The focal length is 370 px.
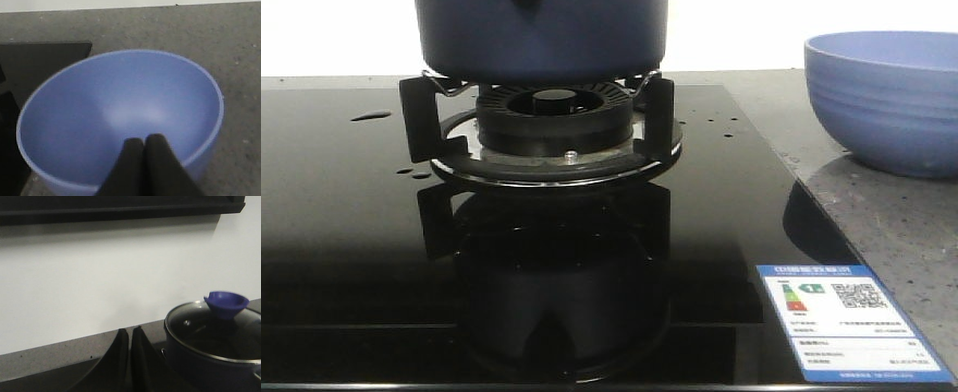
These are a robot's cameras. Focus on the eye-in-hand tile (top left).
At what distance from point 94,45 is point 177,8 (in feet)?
0.445

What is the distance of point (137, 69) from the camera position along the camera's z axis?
13.15 inches

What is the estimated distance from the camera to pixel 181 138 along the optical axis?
31.3 centimetres

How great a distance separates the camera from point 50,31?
1.729 ft

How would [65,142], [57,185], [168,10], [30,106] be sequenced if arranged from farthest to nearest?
[168,10]
[65,142]
[30,106]
[57,185]

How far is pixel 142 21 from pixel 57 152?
0.861 ft

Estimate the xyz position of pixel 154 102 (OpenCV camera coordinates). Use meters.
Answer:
(0.022, 0.004, 0.342)

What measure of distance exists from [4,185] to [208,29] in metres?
0.298

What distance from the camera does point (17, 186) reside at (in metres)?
0.325

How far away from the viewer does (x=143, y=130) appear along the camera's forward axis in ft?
1.115

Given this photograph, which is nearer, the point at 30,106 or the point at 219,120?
the point at 219,120

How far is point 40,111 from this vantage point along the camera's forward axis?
301 millimetres

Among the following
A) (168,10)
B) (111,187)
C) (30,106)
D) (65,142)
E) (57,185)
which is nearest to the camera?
(111,187)

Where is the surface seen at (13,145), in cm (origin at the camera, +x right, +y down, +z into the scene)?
(-10.9, 4.3, 36.2)

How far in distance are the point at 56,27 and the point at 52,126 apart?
0.846 ft

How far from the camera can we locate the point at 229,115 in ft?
1.157

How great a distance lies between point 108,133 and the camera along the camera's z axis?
34.1cm

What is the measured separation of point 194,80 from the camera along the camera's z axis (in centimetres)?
30.4

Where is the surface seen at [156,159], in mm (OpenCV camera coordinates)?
(7, 16, 97)

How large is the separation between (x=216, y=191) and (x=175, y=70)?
0.331 feet

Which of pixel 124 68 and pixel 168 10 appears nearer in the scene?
pixel 124 68

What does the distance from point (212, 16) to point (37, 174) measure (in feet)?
1.129
